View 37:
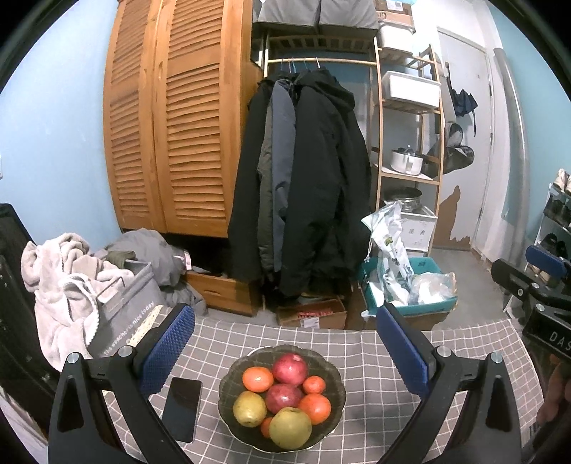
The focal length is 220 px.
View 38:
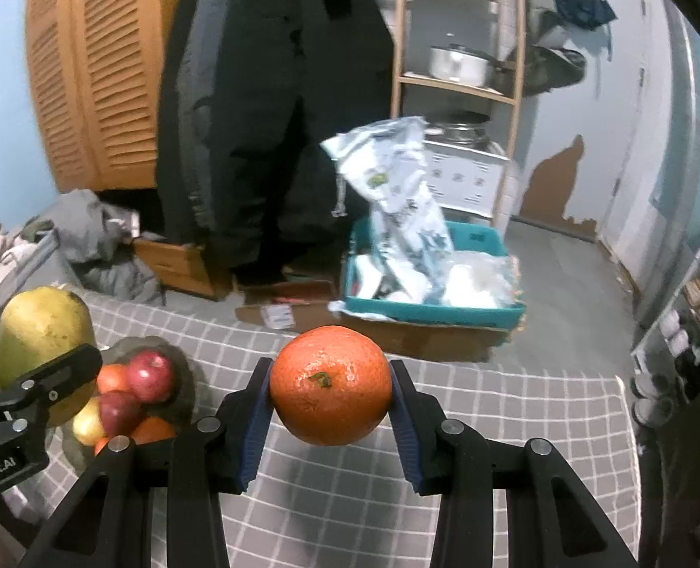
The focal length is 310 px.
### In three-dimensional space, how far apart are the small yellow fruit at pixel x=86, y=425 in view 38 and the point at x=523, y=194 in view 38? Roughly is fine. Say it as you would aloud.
one hundred eighty-five centimetres

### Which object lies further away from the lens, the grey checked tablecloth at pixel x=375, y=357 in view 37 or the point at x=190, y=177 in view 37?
the point at x=190, y=177 in view 37

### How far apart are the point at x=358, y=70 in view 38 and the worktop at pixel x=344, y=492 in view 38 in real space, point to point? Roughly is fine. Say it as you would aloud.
seventy-four centimetres

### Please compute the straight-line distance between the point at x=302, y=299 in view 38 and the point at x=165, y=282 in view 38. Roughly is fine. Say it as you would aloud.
fifty-three centimetres

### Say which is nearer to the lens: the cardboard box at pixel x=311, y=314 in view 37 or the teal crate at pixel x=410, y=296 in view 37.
the teal crate

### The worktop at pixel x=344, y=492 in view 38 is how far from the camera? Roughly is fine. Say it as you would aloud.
twenty-nine centimetres

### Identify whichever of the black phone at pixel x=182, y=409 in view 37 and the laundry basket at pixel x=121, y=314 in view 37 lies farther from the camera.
the laundry basket

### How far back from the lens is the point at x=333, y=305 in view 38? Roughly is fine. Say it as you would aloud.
fifty-eight centimetres

